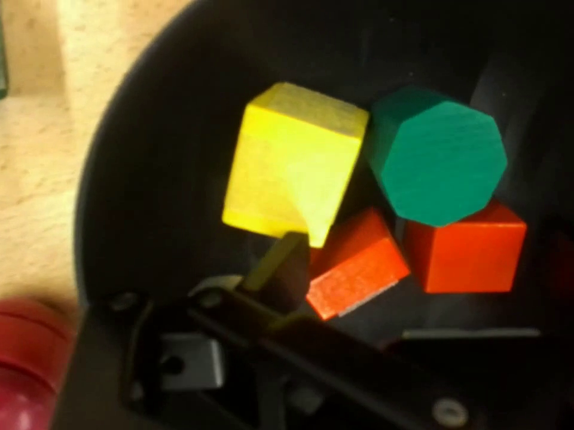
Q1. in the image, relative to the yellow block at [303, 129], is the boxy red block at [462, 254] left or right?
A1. right

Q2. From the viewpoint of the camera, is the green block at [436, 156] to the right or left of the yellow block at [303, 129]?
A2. right

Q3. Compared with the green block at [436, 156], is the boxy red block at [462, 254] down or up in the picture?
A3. down

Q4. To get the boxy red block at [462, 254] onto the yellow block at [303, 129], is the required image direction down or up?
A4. up

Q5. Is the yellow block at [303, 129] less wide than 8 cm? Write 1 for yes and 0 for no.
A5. 1

